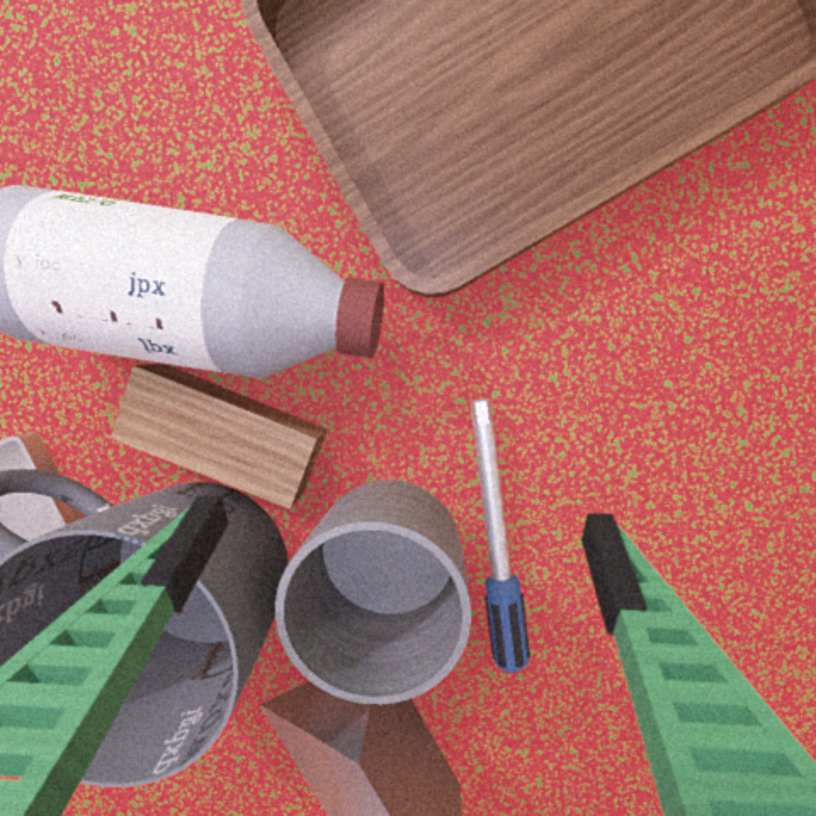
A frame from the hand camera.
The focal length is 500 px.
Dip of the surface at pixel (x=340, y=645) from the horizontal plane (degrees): 89
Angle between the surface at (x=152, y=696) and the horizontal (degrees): 85
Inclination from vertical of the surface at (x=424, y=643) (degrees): 2
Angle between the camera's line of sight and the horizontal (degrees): 81
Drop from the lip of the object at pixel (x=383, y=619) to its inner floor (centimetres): 5.4
